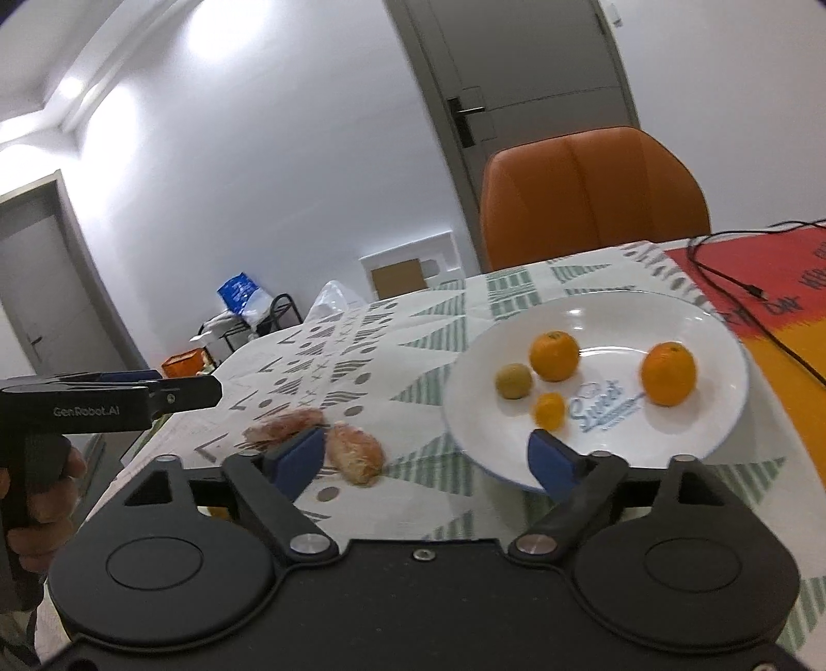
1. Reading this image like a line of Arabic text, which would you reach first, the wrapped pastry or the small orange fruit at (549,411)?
The small orange fruit.
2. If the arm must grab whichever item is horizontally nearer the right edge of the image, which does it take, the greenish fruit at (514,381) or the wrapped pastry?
The greenish fruit.
